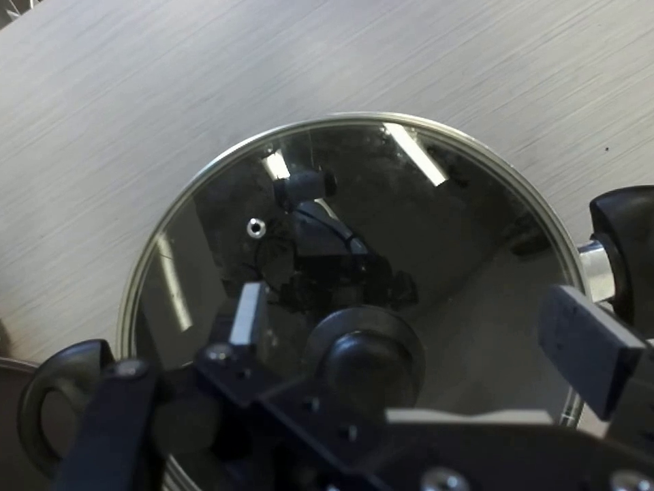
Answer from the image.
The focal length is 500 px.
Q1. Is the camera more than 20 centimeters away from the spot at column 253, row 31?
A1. yes

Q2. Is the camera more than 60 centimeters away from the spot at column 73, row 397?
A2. no

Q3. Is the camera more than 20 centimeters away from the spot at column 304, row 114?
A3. yes

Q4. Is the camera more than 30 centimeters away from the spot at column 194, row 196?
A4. no

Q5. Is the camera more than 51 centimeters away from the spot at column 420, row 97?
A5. no

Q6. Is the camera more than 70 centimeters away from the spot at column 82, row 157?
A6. no

